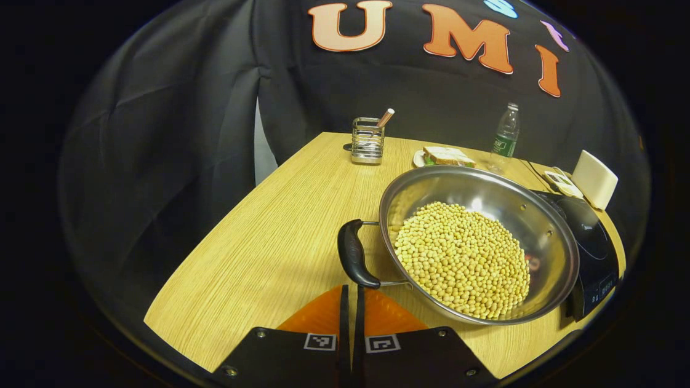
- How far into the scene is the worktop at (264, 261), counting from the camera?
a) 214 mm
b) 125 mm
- a)
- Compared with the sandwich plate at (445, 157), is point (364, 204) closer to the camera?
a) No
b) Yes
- b)
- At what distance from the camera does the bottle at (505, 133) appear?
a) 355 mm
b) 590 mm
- a)
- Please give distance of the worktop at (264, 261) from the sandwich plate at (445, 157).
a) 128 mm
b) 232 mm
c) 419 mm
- c)
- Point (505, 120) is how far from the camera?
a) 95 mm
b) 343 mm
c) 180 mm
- b)
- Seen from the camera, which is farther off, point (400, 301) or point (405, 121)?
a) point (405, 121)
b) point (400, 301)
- a)
